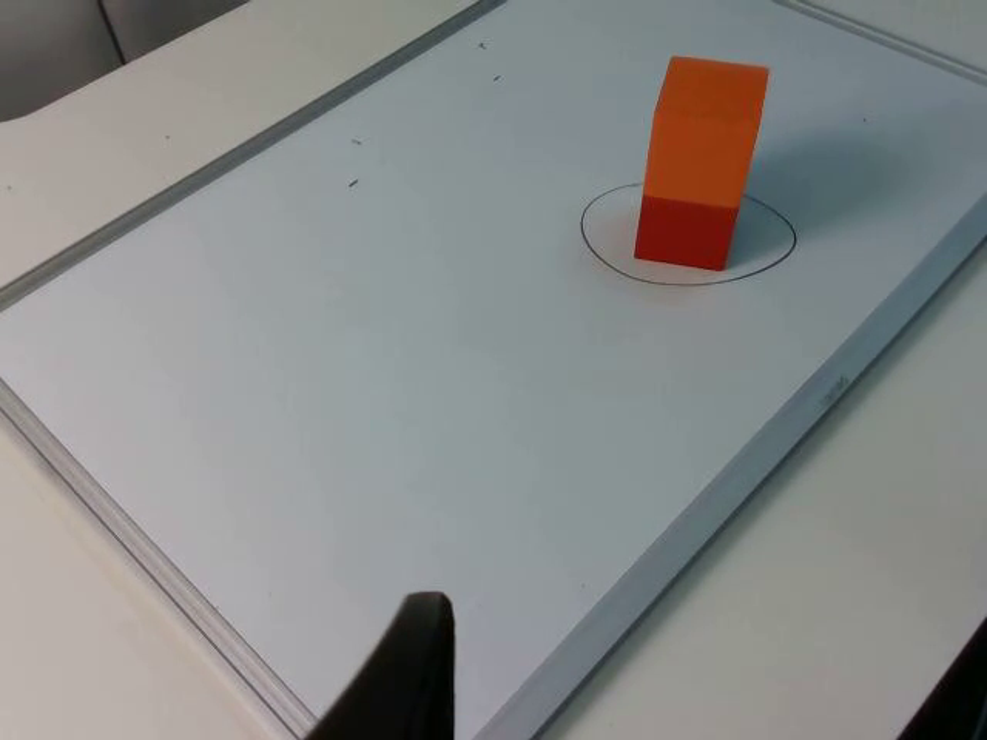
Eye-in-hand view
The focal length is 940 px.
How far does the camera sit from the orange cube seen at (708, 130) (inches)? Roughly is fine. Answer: Close to 18in.
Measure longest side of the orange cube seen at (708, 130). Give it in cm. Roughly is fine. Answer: Around 11cm, longest side.
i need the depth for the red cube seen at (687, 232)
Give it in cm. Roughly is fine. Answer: Depth: 51cm.
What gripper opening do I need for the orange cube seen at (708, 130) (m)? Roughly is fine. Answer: It's about 0.05m across.
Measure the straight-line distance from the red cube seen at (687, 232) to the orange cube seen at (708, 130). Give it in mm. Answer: 67mm or so.
